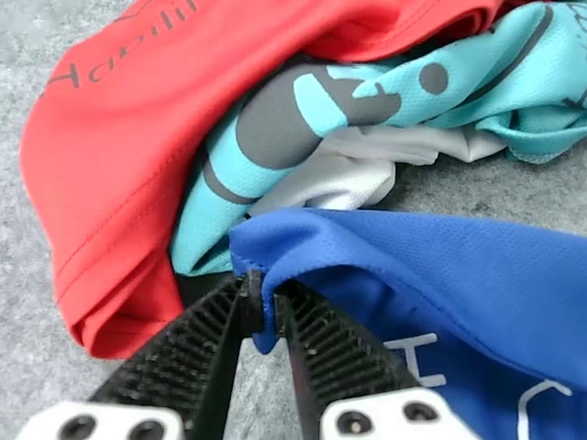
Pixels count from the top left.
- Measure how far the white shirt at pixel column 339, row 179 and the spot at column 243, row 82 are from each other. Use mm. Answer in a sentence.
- The distance of the white shirt at pixel column 339, row 179 from the spot at column 243, row 82 is about 46 millimetres.
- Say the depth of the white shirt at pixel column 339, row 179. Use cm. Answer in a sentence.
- The camera is separated from the white shirt at pixel column 339, row 179 by 14.2 centimetres.
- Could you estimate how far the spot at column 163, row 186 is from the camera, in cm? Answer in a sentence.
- From the viewpoint of this photo, the spot at column 163, row 186 is 12.3 centimetres away.
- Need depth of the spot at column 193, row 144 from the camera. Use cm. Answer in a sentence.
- The spot at column 193, row 144 has a depth from the camera of 12.3 centimetres.
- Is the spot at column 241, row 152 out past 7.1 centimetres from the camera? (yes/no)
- yes
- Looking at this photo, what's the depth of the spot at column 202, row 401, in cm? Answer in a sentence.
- From the lens, the spot at column 202, row 401 is about 8.0 centimetres away.
